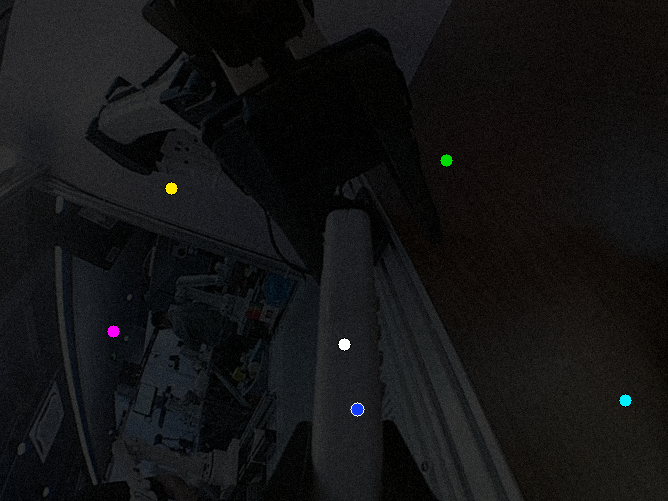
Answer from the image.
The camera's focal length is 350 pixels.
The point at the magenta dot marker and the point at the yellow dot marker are 462.8 cm apart.
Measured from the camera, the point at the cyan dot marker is 13.6 cm away.
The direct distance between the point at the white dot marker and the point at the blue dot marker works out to 1.8 cm.
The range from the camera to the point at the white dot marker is 8.7 cm.
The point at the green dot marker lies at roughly 40.8 cm from the camera.
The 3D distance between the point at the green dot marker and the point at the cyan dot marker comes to 33.3 cm.
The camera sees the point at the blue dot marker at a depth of 7.4 cm.
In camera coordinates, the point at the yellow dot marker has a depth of 71.7 cm.
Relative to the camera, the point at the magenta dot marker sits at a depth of 417.6 cm.
